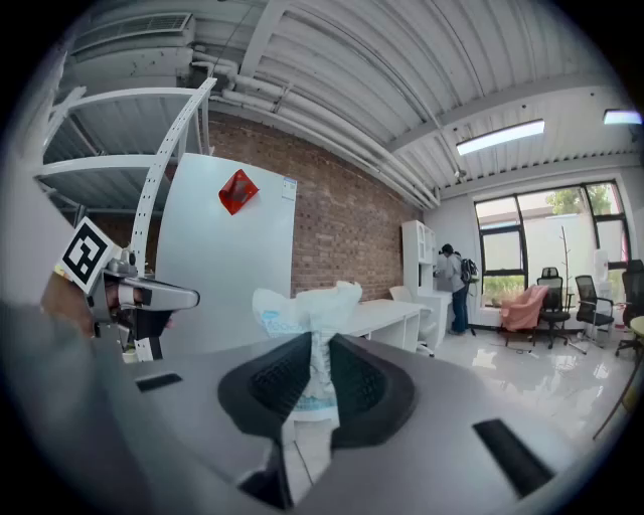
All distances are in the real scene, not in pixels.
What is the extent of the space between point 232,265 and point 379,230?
6.433 feet

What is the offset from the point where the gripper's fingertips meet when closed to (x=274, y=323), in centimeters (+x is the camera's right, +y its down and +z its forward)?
(-3.2, -0.2, 0.4)

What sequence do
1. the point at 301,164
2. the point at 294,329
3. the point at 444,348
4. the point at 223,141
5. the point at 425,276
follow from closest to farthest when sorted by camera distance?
1. the point at 294,329
2. the point at 223,141
3. the point at 301,164
4. the point at 444,348
5. the point at 425,276

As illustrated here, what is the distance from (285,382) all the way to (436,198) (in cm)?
386.9

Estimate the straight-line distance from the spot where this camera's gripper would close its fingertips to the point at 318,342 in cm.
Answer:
1.0

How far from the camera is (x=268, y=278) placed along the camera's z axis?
1.955 feet

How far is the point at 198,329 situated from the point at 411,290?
248.8cm

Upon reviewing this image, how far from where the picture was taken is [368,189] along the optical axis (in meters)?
2.003

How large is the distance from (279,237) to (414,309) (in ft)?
4.827

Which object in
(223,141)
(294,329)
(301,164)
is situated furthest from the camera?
(301,164)

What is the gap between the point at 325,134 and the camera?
1.338 m

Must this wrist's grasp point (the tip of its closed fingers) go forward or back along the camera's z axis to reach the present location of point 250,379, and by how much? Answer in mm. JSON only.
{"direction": "back", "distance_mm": 55}

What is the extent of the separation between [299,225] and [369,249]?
0.995 m

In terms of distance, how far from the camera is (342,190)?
67.22 inches

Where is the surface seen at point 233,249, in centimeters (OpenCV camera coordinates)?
(-34.0, -3.1, 52.1)

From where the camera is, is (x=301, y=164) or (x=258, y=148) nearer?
(x=258, y=148)

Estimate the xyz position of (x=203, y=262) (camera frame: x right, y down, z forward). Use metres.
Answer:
(-0.430, 0.013, 0.458)

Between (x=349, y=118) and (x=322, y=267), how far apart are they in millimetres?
1840

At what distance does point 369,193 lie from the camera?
2004mm

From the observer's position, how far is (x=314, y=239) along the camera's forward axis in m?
1.451

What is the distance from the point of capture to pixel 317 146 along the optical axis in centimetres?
155.3

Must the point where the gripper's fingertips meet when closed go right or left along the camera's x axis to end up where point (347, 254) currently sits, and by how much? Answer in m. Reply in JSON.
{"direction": "right", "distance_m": 0.264}

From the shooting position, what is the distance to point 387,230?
2.191 metres

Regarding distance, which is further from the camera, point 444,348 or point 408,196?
point 408,196

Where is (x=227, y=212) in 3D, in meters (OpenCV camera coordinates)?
(-0.367, -0.173, 0.508)

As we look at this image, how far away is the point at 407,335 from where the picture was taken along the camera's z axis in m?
1.483

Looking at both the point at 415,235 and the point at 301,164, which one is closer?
the point at 301,164
